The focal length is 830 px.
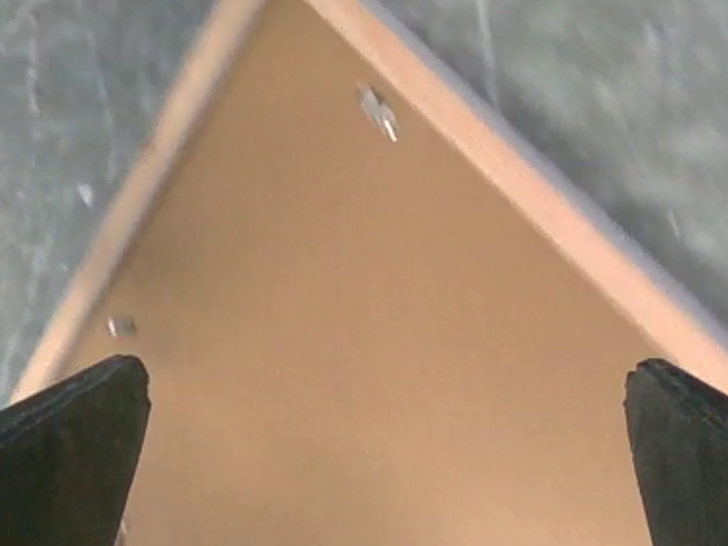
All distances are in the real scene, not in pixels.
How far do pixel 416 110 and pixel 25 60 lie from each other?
11.00 inches

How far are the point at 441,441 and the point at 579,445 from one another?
6.1 centimetres

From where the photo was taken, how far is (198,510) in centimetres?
44.1

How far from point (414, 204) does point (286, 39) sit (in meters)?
0.10

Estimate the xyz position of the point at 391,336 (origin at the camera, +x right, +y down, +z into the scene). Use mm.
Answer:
(12, 27, 358)

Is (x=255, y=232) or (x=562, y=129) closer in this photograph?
(x=562, y=129)

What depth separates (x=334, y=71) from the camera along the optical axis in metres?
0.36

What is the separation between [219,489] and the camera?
0.43 m

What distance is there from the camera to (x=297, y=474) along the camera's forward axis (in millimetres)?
398

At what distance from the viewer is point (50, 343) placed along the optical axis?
0.50 m

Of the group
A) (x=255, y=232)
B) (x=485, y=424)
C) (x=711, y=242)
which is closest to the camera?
(x=711, y=242)

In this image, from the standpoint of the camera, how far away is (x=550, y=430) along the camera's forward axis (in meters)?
0.32

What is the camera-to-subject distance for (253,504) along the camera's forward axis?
1.363 ft

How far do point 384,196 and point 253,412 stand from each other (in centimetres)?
13.1

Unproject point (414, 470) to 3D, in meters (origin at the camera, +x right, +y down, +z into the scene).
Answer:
(0.022, 0.085, 0.357)

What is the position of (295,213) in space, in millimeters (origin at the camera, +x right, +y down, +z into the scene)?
(-31, -27, 385)

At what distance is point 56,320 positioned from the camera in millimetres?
496

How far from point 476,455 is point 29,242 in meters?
0.32

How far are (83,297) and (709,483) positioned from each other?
427 mm

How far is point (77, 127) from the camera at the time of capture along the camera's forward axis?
0.48 metres

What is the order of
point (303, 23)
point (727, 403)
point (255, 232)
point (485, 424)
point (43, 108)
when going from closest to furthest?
point (727, 403)
point (485, 424)
point (303, 23)
point (255, 232)
point (43, 108)

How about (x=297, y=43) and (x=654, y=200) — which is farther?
(x=297, y=43)
